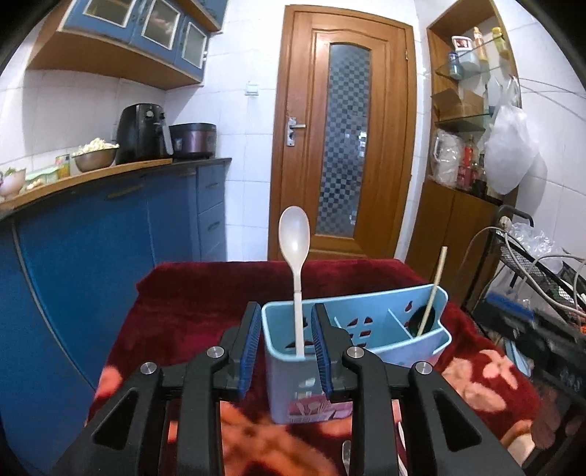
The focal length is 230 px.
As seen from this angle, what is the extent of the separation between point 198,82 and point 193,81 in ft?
0.195

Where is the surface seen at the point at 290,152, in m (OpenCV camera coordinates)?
(0.012, -0.583, 1.258)

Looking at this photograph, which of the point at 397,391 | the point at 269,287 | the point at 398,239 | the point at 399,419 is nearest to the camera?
the point at 397,391

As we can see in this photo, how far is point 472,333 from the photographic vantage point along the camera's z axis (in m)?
0.269

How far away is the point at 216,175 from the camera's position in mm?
1188

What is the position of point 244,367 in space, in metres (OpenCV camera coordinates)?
(-0.016, 0.043, 0.074)

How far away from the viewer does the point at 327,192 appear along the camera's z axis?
1.343 meters

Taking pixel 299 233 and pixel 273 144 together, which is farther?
pixel 273 144

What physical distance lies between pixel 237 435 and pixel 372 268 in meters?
0.417

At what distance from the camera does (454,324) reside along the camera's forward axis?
11.50 inches

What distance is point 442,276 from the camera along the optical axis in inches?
34.63

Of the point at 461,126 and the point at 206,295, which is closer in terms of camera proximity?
the point at 206,295

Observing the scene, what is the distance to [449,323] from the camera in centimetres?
29.6

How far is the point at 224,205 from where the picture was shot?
1.414 meters

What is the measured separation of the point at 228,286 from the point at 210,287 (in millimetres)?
33

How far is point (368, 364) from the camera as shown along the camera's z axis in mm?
70

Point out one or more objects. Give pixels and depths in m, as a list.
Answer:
- wooden chopstick [432,293]: 0.209 m
- light blue utensil holder [366,330]: 0.215 m
- red patterned cloth [190,304]: 0.325 m
- wooden door [344,147]: 1.223 m
- white plastic spoon [296,264]: 0.189 m

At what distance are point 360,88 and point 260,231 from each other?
114.1cm
